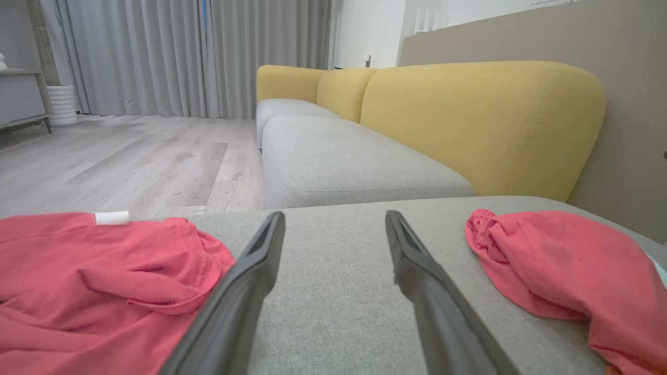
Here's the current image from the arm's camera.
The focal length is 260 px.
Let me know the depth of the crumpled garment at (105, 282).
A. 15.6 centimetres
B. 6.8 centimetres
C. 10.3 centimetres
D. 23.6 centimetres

A

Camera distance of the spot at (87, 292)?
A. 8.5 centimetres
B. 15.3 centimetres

B

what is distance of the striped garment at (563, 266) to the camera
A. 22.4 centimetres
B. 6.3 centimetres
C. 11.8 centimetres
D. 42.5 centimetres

A

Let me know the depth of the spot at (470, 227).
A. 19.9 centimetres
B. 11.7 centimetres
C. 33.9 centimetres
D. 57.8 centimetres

C

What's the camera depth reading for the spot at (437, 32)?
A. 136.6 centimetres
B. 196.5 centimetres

A

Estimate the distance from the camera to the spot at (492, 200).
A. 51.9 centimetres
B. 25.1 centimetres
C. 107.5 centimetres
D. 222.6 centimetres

A

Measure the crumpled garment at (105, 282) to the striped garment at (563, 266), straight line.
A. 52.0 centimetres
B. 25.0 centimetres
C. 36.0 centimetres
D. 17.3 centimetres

C

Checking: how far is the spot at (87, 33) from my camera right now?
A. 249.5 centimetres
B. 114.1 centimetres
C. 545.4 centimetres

A

